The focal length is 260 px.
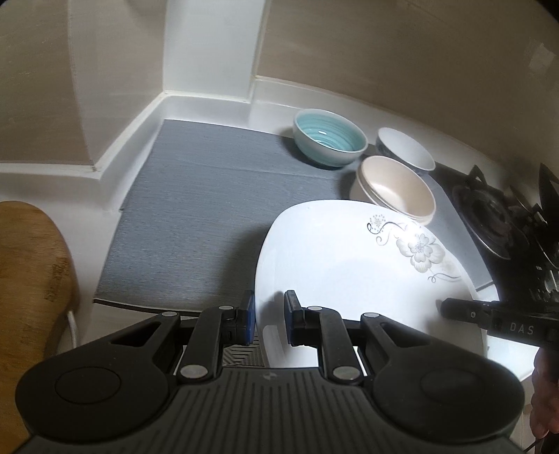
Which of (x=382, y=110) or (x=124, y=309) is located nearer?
(x=124, y=309)

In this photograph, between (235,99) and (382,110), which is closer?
(235,99)

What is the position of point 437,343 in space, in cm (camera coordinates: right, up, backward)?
(5.1, -3.5, -6.6)

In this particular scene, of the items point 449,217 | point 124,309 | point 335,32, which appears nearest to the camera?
point 124,309

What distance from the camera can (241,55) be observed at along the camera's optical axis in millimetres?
337

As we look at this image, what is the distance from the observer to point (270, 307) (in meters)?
0.141

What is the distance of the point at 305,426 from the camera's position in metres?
0.042

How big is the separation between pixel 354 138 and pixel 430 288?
294 millimetres

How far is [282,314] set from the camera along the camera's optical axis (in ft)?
0.456

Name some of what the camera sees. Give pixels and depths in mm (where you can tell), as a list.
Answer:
- teal bowl (328, 139)
- grey mat (209, 209): 291 mm
- black gas hob (495, 217): 393 mm
- wooden board (27, 279)
- blue-patterned white bowl (405, 148): 434 mm

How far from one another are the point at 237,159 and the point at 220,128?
0.272ft

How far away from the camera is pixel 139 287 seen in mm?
216

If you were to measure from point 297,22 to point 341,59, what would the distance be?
0.128 metres

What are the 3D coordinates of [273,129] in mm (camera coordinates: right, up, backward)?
(-9, 193, -444)

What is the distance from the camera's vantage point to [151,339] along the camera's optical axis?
0.070 meters

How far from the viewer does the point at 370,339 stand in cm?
8.0

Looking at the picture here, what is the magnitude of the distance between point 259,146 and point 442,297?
12.80 inches

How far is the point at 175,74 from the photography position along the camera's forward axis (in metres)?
0.351
